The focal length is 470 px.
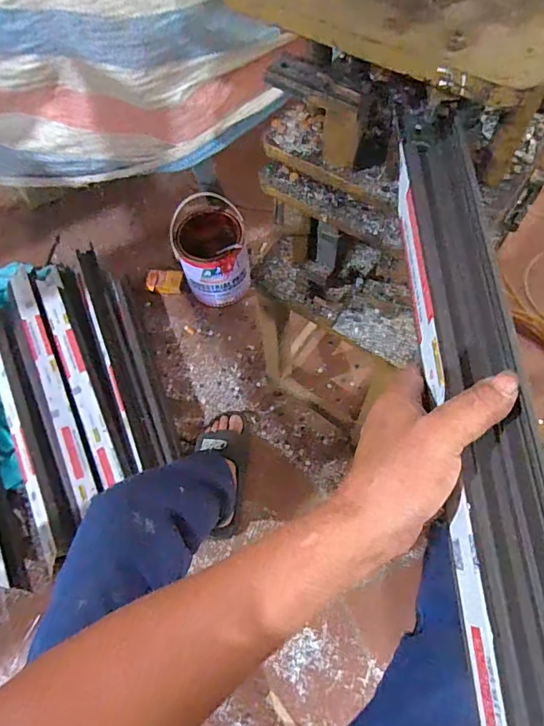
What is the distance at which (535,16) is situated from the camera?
31.5 centimetres

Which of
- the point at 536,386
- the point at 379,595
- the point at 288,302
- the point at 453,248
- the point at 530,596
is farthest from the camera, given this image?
the point at 536,386

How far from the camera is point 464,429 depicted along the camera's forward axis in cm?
26.6

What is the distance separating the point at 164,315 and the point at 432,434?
3.334 ft

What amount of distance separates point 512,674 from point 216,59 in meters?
1.081

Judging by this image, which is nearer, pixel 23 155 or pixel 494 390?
pixel 494 390

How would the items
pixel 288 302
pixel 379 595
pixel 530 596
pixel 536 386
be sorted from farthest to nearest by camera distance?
1. pixel 536 386
2. pixel 379 595
3. pixel 288 302
4. pixel 530 596

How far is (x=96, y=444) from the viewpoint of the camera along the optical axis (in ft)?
3.183

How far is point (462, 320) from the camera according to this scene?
0.324 metres

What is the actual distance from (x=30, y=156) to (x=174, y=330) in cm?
55.3

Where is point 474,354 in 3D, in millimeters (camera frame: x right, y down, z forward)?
(135, -6, 311)

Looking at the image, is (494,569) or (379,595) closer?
(494,569)

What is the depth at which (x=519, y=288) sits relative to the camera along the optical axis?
1161 mm

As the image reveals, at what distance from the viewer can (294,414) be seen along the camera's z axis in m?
1.040

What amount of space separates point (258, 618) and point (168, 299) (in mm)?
1033

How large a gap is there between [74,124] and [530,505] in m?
1.200

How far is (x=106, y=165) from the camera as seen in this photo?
3.776 ft

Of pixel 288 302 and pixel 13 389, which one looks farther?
pixel 13 389

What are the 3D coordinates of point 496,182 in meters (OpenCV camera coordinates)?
(0.229, -0.185, 0.476)

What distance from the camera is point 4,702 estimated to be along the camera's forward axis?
23.6 centimetres

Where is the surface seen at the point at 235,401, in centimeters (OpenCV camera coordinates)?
(-8.6, 9.0, 109.1)

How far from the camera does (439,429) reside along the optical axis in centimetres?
26.4

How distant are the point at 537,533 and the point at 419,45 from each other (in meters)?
0.319
